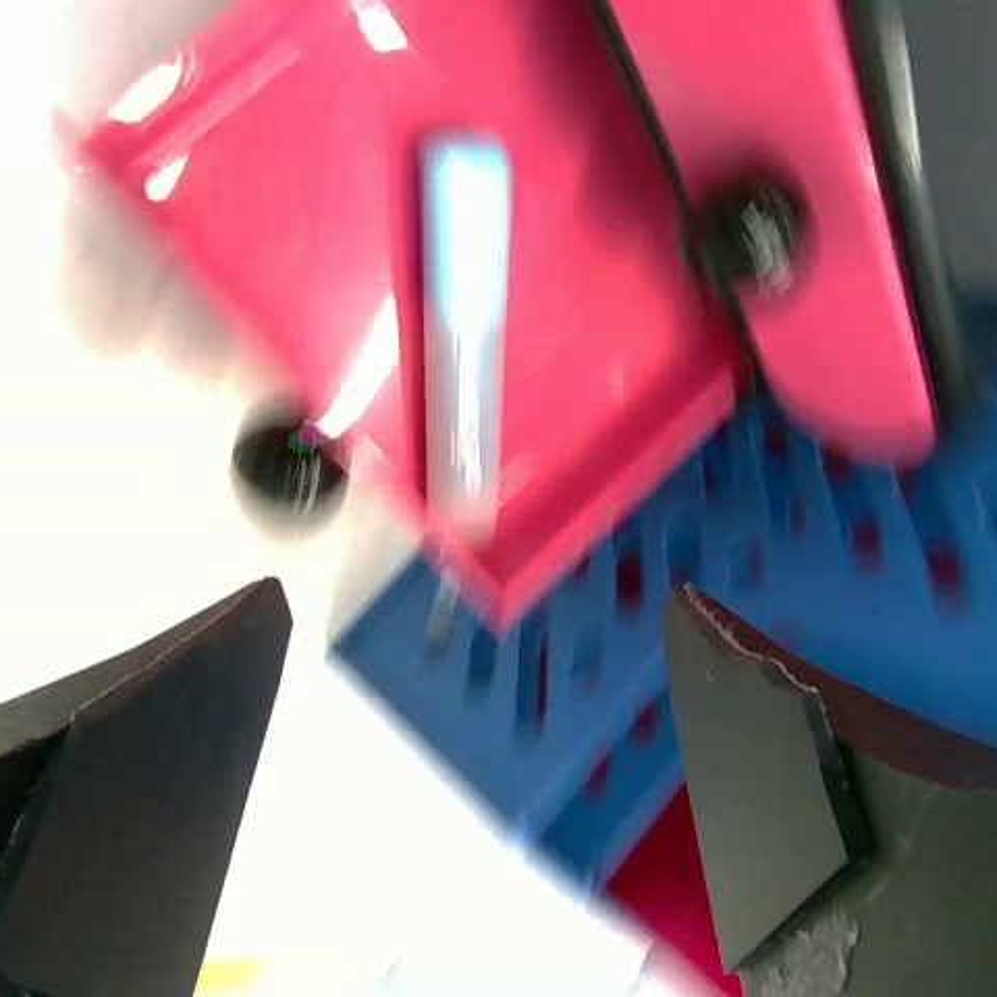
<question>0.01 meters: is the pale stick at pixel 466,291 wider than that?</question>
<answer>Yes.</answer>
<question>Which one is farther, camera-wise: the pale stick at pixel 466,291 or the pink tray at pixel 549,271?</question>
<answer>The pink tray.</answer>
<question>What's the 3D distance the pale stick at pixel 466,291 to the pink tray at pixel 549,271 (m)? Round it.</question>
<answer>0.05 meters.</answer>
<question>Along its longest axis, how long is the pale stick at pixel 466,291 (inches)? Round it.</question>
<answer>5 inches.</answer>
